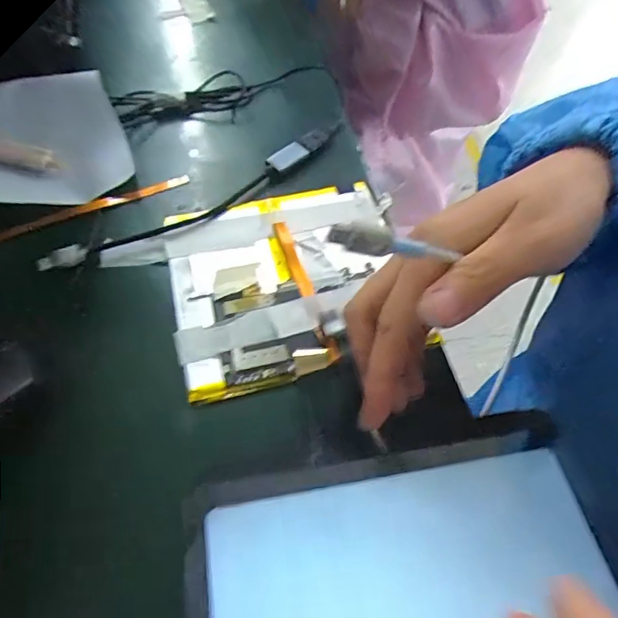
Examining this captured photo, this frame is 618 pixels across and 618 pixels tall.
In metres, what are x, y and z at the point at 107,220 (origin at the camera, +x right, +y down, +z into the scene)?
(-0.128, -0.056, 0.299)

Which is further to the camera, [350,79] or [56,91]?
[350,79]

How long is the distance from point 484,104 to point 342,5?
19.2cm

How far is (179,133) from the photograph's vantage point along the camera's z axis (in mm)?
350

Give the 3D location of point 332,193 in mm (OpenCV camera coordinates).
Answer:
(15, -73, 301)

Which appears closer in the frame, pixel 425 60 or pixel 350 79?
pixel 425 60

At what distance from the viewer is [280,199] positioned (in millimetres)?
296

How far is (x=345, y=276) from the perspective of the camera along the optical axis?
0.263m

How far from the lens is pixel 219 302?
0.251 meters

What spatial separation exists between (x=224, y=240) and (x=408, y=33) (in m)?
0.417

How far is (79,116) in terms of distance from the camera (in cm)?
31.3

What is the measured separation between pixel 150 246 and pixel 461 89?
396mm

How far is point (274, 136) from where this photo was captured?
36.5 cm

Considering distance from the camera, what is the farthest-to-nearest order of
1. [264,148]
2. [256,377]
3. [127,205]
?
[264,148], [127,205], [256,377]

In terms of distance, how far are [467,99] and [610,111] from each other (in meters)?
0.342

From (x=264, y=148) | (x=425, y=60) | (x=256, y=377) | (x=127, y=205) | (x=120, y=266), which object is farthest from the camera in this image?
(x=425, y=60)

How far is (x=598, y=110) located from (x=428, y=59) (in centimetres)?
31.9

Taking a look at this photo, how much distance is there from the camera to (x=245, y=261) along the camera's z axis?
0.270m

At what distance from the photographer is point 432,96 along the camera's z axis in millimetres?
517

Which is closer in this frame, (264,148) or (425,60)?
(264,148)

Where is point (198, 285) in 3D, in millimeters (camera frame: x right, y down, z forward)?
(-61, -13, 260)

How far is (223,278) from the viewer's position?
26.3cm

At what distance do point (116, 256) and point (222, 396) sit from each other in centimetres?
11.1
